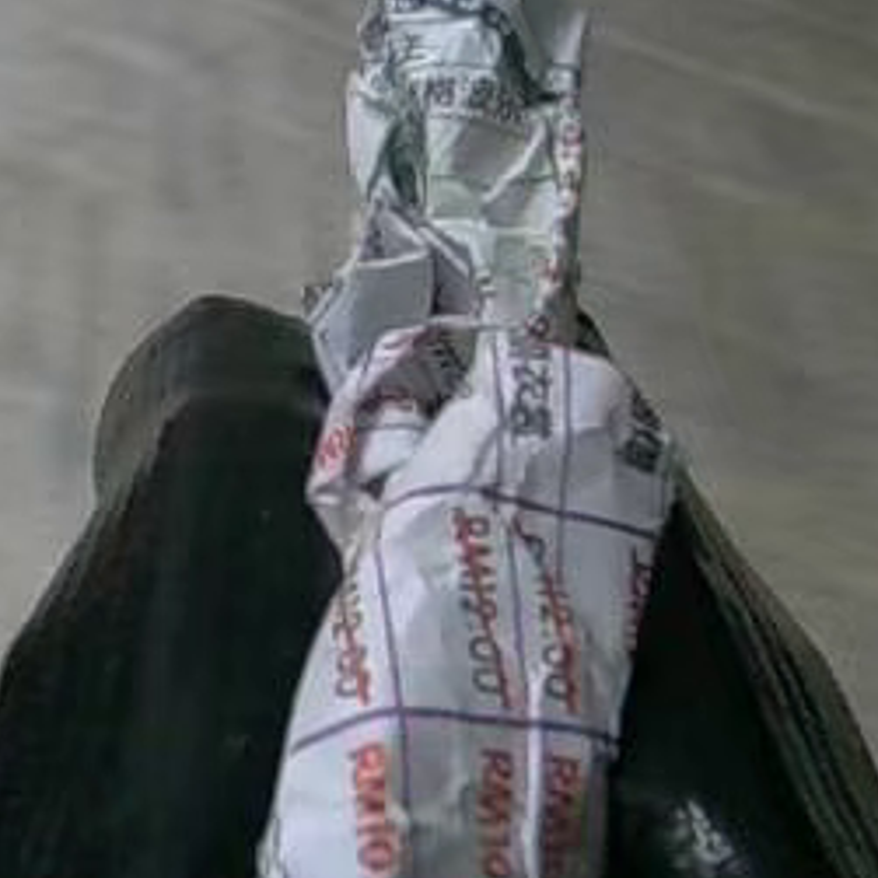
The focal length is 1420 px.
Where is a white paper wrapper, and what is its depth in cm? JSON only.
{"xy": [435, 750], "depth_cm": 5.7}
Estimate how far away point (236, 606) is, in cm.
6.3
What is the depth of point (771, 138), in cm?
71.8
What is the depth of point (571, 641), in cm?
6.0
